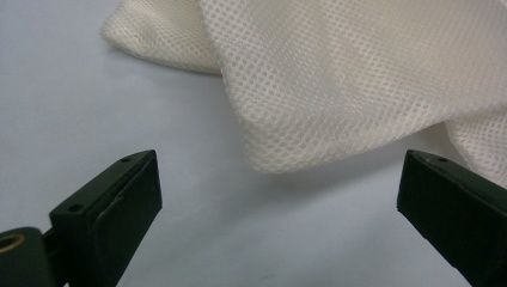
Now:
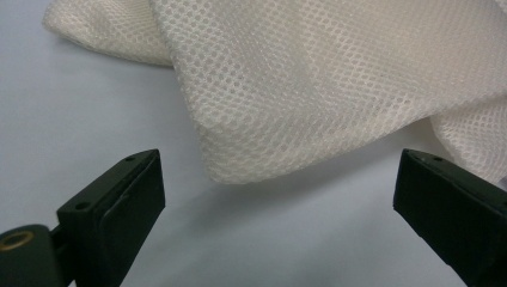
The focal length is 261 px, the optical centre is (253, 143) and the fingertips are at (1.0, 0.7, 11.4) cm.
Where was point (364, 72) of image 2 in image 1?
[385, 79]
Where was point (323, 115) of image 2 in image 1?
[349, 115]
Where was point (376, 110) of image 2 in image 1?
[396, 113]
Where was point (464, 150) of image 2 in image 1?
[477, 155]
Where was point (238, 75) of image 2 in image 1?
[275, 79]
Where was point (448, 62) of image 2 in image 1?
[463, 72]
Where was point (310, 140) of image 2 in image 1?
[337, 137]
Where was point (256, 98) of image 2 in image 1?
[291, 99]
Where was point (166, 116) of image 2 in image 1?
[204, 117]
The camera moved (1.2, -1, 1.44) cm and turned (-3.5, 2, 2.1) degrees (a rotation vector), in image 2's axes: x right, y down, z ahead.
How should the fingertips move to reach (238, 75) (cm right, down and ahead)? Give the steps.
In image 1: (275, 79)
Lens distortion: small
Without the rotation = (275, 79) rotated by (3.5, -2, -2.1) degrees = (263, 61)
Disparity in x = 263 - 238 = 25 px
Pixels from centre = 263 - 253 = 10 px
Depth = (focal length * move right - pixels from centre * move ahead) / disparity = (261 * 1.2 - 10 * 1.44) / 25 = (313.2 - 14.4) / 25 = 298.8 / 25 = 12.0 cm
Right of the camera = (x - centre x) * depth / focal length = (238 - 253) * 12.0 / 261 = -0.7 cm
Down from the camera = (y - centre y) * depth / focal length = (75 - 143) * 12.0 / 261 = -3.1 cm
From the fingertips = (right, down, depth) - fingertips = (-0.7, -3.1, 12.0) - (1.0, 0.7, 11.4) = (-1.7, -3.8, 0.6) cm
Is that point where the fingertips would close? no
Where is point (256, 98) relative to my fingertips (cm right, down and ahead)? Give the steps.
In image 1: (291, 99)
Lens distortion: small
Without the rotation = (291, 99) rotated by (3.5, -2, -2.1) degrees = (280, 81)
Disparity in x = 280 - 256 = 24 px
Pixels from centre = 280 - 253 = 27 px
Depth = (focal length * move right - pixels from centre * move ahead) / disparity = (261 * 1.2 - 27 * 1.44) / 24 = (313.2 - 38.88) / 24 = 274.32 / 24 = 11.4 cm
Right of the camera = (x - centre x) * depth / focal length = (256 - 253) * 11.4 / 261 = 0.1 cm
Down from the camera = (y - centre y) * depth / focal length = (98 - 143) * 11.4 / 261 = -2.0 cm
From the fingertips = (right, down, depth) - fingertips = (0.1, -2.0, 11.4) - (1.0, 0.7, 11.4) = (-0.9, -2.7, 0.0) cm
Is that point where the fingertips would close? no
